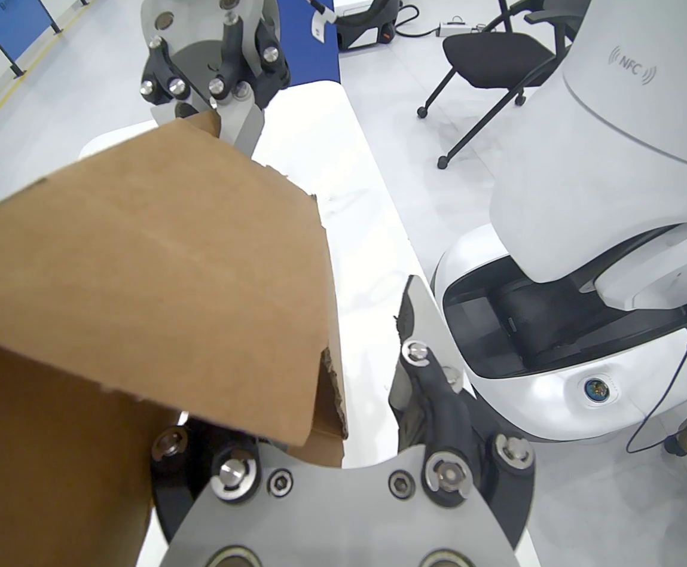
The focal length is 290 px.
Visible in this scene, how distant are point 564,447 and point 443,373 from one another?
1.063 metres

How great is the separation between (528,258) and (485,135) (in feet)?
5.024

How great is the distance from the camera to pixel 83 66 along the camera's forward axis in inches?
98.88

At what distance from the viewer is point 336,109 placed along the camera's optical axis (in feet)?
1.885

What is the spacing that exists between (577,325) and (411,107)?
154.4cm

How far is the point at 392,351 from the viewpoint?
0.329 metres

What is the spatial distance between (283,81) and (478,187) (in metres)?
1.410

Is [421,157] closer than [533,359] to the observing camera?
No

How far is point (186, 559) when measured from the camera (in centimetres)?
4.6

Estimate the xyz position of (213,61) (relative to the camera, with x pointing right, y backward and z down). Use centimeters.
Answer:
(-7.3, -15.3, -12.4)

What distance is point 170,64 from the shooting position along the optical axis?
14.4 centimetres

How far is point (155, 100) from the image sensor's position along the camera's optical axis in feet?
0.504

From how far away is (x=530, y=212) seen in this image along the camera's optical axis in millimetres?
307

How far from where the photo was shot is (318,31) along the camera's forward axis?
0.661 feet

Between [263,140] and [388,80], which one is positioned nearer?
[263,140]

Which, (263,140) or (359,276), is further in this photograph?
(263,140)

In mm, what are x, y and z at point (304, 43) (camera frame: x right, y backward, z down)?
(-172, -1227, -1065)

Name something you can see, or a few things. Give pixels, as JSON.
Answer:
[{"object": "carton", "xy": [144, 272]}]
